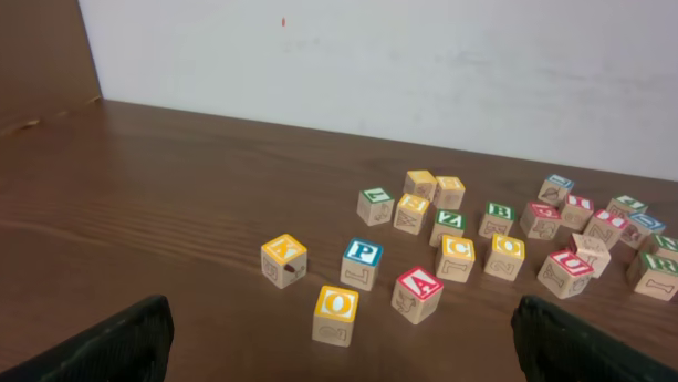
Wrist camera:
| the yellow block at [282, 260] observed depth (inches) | 11.9 |
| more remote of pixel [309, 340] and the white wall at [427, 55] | white wall at [427, 55] |
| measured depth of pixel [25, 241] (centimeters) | 33.9 |
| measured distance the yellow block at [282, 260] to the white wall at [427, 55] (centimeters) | 40.4 |
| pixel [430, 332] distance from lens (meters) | 0.292 |
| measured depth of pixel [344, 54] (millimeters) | 566 |
